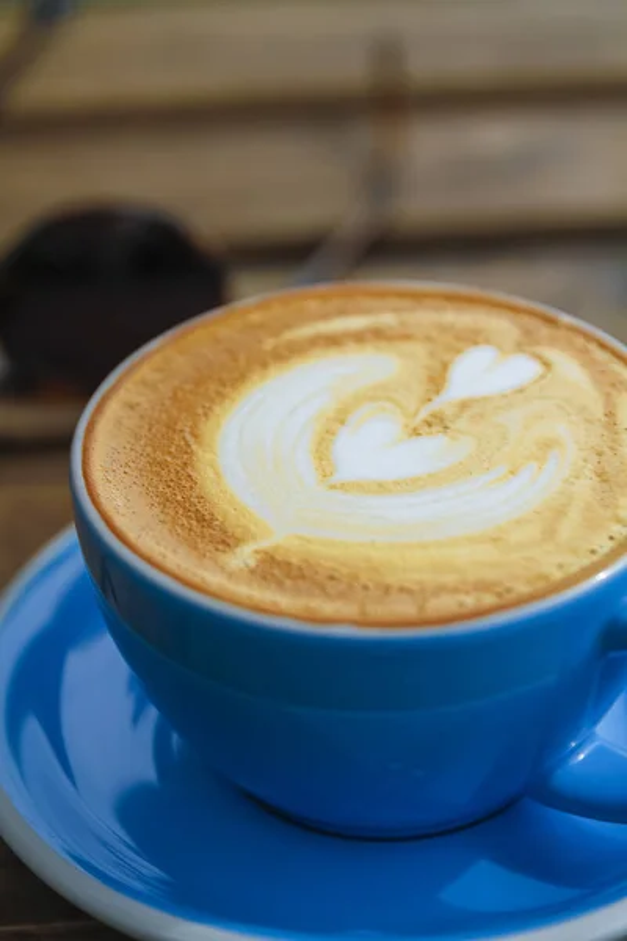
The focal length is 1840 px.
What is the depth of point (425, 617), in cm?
25.5
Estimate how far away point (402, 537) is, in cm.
27.1
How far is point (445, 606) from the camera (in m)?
0.257
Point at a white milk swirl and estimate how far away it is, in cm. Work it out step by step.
Pixel: (381, 452)
Opposite edges: (218, 452), (572, 449)
Size in the image = sqrt((572 - 218)^2 + (452 - 449)^2) = 354 px
Actual size ≈ 5.6 cm
Distance from the camera = focal length * actual size / size in the image = 1840 * 5.6 / 354 = 29.1 cm
